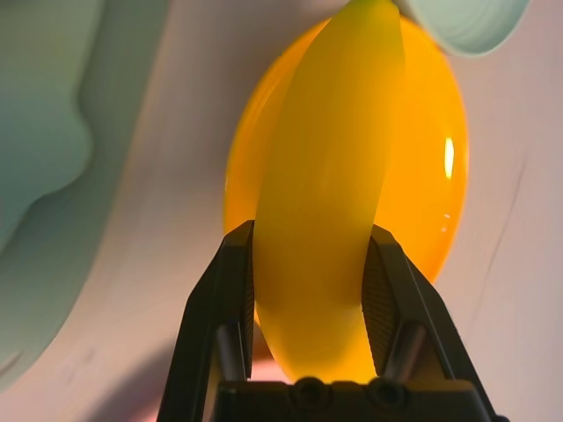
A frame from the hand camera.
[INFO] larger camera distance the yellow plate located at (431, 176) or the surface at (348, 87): the yellow plate located at (431, 176)
